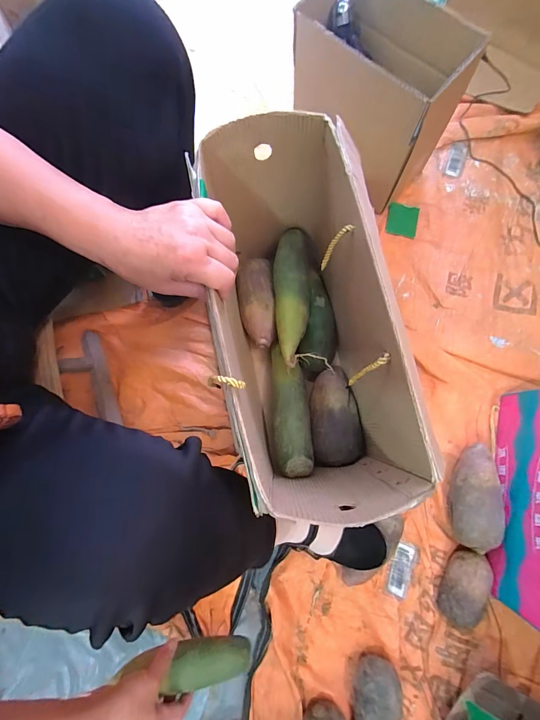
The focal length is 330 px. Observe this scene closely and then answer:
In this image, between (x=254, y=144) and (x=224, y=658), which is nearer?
(x=254, y=144)

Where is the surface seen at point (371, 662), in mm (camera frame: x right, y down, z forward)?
(157, 468, 508)

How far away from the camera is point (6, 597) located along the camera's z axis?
184mm

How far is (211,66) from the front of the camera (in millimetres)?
1092

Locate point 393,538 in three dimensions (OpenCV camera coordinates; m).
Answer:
(0.195, 0.283, 0.521)

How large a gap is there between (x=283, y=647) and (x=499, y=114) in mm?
1143

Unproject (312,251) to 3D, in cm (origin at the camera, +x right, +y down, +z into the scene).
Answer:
(6.5, -16.8, 50.9)

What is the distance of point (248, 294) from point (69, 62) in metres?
0.30

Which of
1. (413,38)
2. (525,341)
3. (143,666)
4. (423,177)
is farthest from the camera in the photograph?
(423,177)

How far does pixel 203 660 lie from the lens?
454 mm

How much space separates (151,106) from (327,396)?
1.253ft

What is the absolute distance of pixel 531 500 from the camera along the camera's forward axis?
49.2 centimetres

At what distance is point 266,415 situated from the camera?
501 millimetres

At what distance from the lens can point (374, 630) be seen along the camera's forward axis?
547 millimetres

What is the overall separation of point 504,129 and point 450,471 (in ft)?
2.44

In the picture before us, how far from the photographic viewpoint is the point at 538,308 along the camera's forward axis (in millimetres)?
647

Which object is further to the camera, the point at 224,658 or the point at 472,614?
the point at 472,614

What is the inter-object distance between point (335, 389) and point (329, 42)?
1.654 ft

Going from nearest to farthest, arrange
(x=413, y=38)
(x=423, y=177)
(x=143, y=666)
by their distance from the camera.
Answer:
1. (x=143, y=666)
2. (x=413, y=38)
3. (x=423, y=177)

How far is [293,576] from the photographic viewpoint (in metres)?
0.55

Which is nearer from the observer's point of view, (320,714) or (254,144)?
(254,144)

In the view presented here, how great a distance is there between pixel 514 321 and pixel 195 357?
25.15 inches

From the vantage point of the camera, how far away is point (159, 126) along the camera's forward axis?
32.5cm
